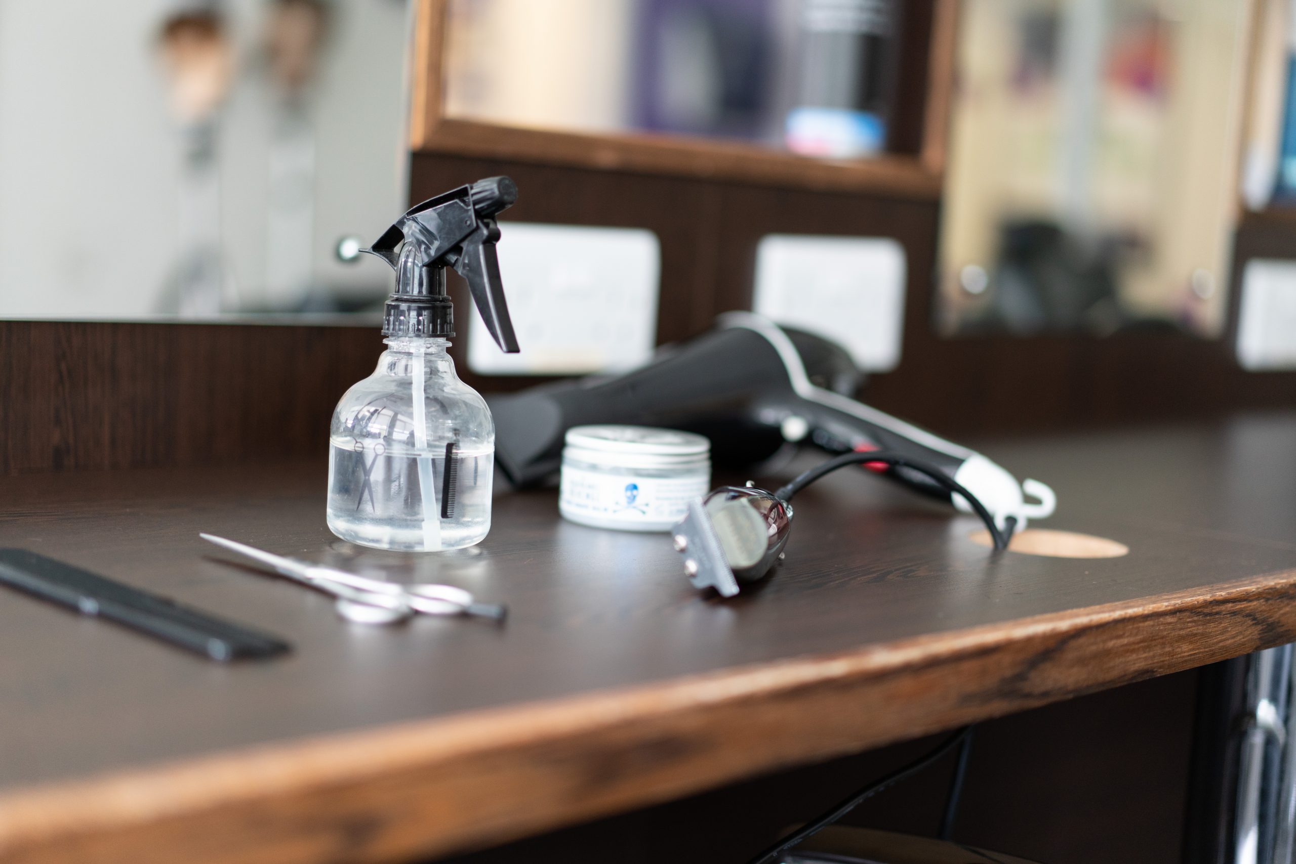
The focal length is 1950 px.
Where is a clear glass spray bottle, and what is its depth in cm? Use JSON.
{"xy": [421, 393], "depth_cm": 91.0}
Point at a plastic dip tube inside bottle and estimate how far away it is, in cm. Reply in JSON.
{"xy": [424, 456], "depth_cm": 89.6}
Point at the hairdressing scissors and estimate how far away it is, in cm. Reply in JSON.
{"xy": [369, 591], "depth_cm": 80.5}
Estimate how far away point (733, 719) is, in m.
0.718
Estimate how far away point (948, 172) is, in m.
1.546
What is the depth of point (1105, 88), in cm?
172.8
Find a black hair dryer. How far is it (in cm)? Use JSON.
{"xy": [751, 414], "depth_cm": 115.9}
